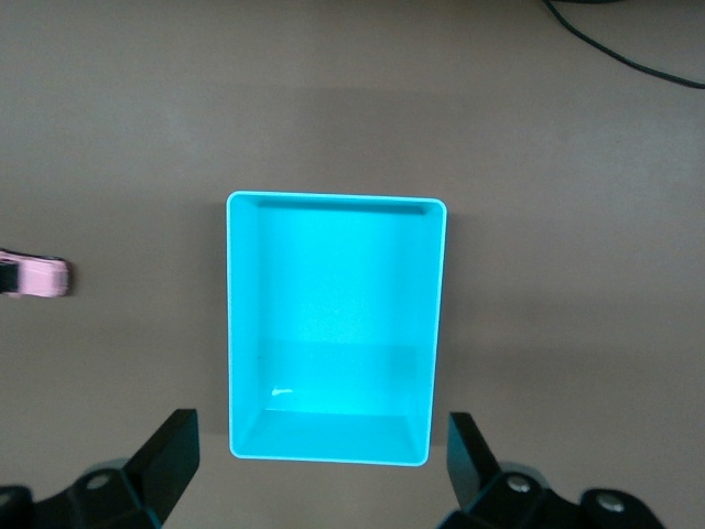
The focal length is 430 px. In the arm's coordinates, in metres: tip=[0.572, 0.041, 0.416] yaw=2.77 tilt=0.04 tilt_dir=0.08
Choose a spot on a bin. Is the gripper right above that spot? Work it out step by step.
Bin: at (336, 201)
Going straight down, the gripper lands at: (354, 271)
Error right in the picture ≈ -0.019 m
Error up in the picture ≈ 0.090 m
Picture right, in the arm's axes = (cos(yaw), sin(yaw)) = (cos(2.77), sin(2.77)) = (-0.932, 0.363)
Picture up, in the arm's axes = (-sin(yaw), cos(yaw)) = (-0.363, -0.932)
Move = error right · picture right + error up · picture up = -0.019 · (-0.932, 0.363) + 0.090 · (-0.363, -0.932) = (-0.015, -0.091) m
Goal = tip + move = (0.572, 0.041) + (-0.015, -0.091) = (0.557, -0.050) m
Distance to move = √((-0.015)² + (-0.091)²) = 0.092 m
Lined up (within 0.02 m)? 0.092 ≥ 0.02, so no
